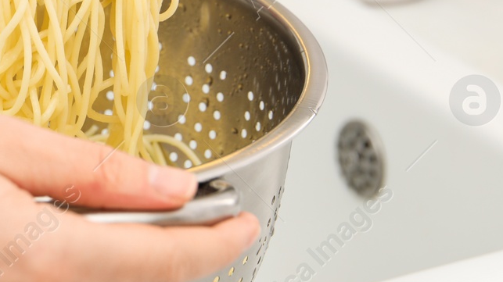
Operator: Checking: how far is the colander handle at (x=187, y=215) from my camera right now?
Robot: Estimated at 52.5 centimetres.
